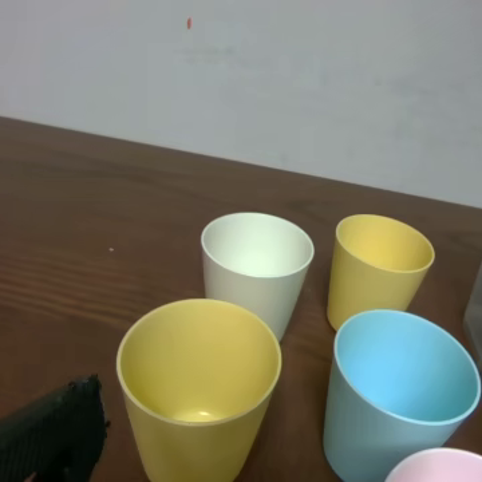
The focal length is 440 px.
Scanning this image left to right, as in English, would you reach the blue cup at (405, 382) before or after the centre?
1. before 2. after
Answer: 2
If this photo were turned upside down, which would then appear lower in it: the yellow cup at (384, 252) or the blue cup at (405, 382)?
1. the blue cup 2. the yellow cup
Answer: 2
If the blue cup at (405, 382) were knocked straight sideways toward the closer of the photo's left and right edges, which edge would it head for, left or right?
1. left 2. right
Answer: 2
